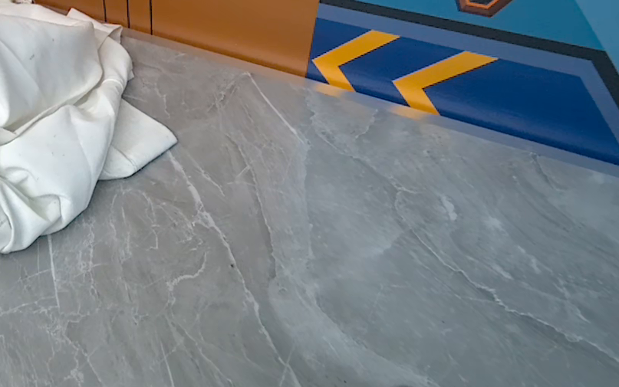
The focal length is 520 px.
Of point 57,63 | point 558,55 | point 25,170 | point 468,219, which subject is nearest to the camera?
point 25,170

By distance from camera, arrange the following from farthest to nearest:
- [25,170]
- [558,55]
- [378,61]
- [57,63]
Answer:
[378,61]
[558,55]
[57,63]
[25,170]

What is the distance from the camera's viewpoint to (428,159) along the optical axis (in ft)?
1.715

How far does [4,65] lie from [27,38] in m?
0.036

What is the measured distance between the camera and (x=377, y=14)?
21.59 inches

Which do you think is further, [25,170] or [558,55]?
[558,55]

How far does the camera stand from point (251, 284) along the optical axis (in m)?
0.398

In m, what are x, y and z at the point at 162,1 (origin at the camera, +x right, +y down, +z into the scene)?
(-0.174, -0.221, 0.601)

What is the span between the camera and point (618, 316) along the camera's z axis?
0.444 metres

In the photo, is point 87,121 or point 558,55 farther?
point 558,55

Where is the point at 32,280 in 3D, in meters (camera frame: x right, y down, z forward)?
(-0.204, 0.066, 0.357)

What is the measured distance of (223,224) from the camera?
0.429 m

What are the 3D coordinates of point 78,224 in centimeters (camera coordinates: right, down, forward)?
(-18.6, 2.7, 39.8)

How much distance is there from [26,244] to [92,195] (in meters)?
0.077

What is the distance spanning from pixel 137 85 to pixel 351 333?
313 millimetres

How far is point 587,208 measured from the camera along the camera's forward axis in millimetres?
510

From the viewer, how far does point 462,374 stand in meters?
0.390

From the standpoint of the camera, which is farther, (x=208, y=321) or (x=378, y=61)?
(x=378, y=61)

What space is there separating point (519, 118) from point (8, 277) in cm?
48.8

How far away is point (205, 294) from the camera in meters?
0.384

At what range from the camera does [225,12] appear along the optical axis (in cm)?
59.1

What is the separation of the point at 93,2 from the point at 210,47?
17.7cm

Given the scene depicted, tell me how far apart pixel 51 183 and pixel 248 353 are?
0.599ft
